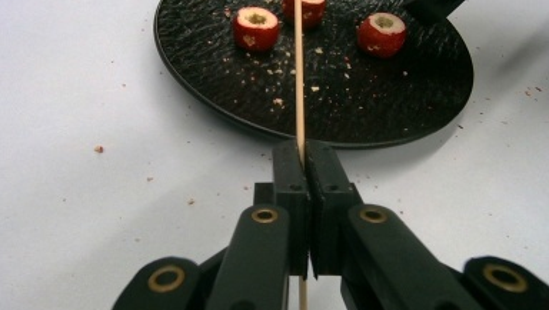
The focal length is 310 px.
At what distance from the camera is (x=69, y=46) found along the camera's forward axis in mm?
195

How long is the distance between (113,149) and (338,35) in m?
0.168

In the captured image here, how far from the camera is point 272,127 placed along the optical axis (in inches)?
5.80

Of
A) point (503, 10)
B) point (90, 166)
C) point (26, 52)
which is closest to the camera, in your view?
point (90, 166)

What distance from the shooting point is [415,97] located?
7.29 inches

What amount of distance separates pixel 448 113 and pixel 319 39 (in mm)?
99

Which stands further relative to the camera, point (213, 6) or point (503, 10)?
point (503, 10)

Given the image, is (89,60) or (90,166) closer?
(90,166)

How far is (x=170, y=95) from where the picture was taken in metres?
0.182

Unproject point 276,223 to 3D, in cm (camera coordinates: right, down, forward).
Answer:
(0.0, 1.5, 6.9)

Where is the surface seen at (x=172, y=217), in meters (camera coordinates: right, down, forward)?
(-0.046, 0.028, 0.139)

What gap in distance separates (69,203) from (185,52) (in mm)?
100

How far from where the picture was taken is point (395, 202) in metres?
0.159

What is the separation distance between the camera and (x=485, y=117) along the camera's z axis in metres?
0.206

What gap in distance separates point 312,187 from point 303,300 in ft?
0.117

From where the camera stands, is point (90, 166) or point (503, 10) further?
point (503, 10)

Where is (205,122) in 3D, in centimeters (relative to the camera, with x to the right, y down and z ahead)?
(-3.9, -1.9, 17.3)

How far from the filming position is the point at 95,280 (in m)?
0.120

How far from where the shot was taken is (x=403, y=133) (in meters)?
0.157

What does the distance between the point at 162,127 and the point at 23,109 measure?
75mm

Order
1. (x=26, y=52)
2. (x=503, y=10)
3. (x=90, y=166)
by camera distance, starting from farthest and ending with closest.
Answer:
(x=503, y=10)
(x=26, y=52)
(x=90, y=166)

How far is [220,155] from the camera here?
0.531 ft

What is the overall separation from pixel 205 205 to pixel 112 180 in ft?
0.151
